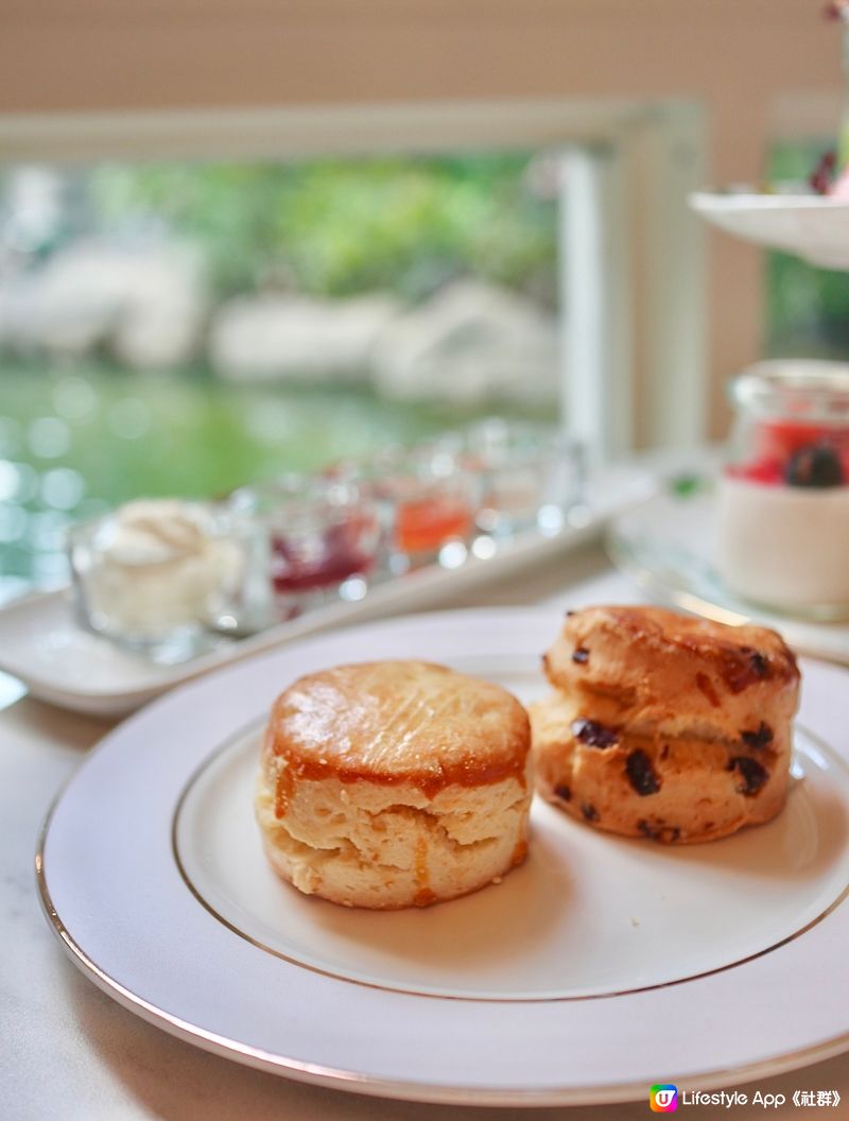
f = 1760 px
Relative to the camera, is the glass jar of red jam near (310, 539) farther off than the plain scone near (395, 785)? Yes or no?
Yes.

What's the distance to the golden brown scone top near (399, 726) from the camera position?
40.0 centimeters.

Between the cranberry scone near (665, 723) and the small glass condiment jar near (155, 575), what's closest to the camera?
The cranberry scone.

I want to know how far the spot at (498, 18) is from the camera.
70.3 centimeters.

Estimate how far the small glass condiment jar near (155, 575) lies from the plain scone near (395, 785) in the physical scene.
16.0 centimeters.

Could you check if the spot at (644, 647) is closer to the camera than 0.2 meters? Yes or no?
No.

